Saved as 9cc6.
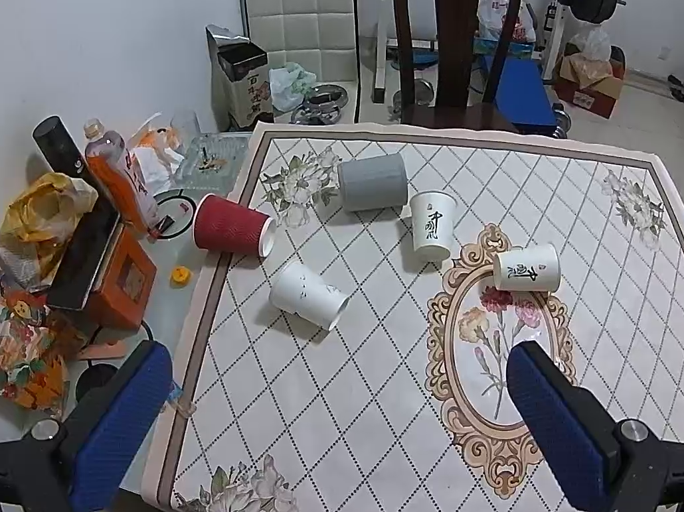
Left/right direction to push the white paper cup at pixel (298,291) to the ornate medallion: right.
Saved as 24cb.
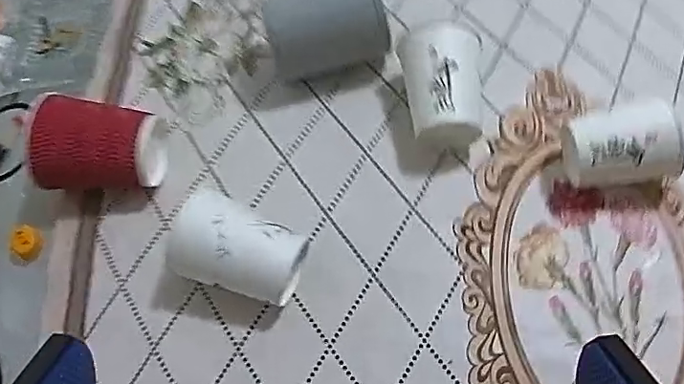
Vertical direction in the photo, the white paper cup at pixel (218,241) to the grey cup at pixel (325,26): up.
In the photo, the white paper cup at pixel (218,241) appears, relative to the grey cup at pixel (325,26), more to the left.
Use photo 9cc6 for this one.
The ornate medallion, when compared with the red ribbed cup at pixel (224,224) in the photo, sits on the right.
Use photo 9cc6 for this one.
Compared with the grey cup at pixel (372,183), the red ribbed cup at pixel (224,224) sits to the left in the photo.
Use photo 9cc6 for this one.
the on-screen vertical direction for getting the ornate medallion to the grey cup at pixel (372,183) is up
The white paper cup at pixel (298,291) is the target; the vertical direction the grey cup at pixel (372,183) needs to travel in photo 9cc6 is down.
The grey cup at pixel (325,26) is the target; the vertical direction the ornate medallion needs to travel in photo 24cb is up.
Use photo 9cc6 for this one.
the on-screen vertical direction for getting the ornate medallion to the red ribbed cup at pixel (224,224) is up
